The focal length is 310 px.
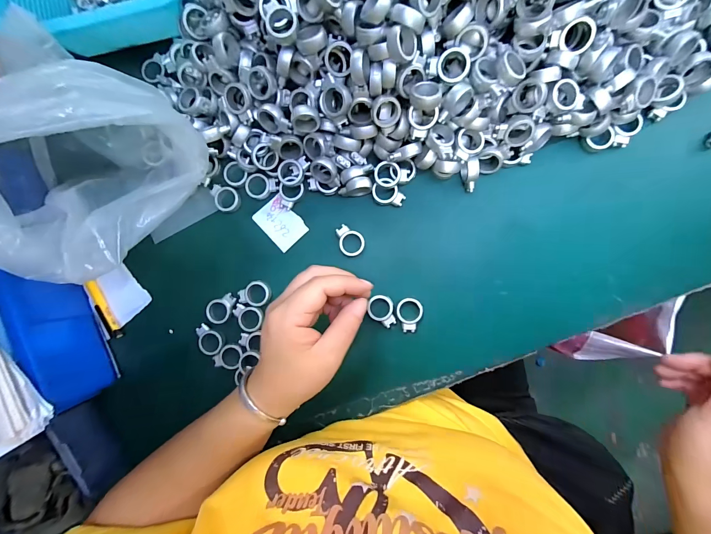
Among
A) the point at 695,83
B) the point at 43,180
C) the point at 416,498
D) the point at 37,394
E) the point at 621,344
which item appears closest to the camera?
the point at 416,498

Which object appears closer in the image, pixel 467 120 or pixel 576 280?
pixel 467 120

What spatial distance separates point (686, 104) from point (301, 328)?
15.97 inches

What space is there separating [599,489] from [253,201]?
1.568ft

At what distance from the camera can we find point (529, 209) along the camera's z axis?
0.317 meters

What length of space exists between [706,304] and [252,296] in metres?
1.350

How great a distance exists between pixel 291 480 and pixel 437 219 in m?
0.259

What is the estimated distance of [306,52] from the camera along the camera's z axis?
26.7cm

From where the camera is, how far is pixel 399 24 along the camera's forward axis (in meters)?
0.235

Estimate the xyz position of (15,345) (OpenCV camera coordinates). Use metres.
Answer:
(-0.289, 0.066, 0.267)

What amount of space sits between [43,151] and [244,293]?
25.9 centimetres

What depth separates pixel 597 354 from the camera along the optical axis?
45.7cm

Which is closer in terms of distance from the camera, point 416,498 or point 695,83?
point 416,498

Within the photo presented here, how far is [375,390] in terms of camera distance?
0.325 m

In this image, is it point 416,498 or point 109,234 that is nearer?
point 416,498

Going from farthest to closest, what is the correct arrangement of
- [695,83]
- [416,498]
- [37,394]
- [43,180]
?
[43,180] → [695,83] → [37,394] → [416,498]

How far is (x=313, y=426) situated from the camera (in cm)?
32.7

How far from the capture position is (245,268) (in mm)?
342

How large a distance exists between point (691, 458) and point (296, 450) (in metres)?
0.323

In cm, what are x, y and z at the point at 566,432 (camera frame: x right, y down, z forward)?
(24.1, 18.9, 35.8)

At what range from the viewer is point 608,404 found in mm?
884

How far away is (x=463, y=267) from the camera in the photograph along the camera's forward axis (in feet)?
1.067

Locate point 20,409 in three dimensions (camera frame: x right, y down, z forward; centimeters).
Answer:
(-26.8, 11.4, 25.1)
